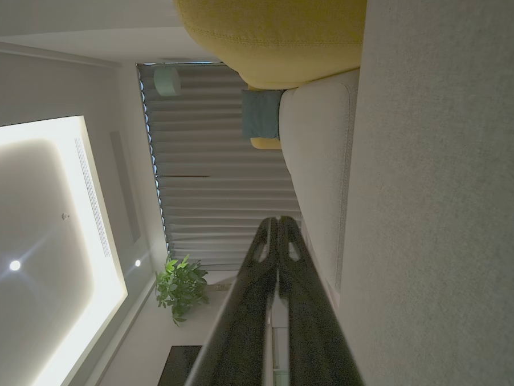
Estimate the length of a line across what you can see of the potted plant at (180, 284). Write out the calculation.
Real size ≈ 70.7 cm
Edge pixels: (158, 303), (201, 268)
Size in pixels = √((201 - 158)² + (303 - 268)²) = 55 px
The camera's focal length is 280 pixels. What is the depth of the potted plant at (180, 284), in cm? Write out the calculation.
Distance = focal length × real size / size in pixels = 280 × 70.7 / 55 = 359.9 cm
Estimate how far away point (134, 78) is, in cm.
347.8
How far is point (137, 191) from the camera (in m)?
3.990
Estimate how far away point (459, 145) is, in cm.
17.0
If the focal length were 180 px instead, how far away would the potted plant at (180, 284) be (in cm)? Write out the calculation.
Distance = focal length × real size / size in pixels = 180 × 70.7 / 55 = 231.4 cm
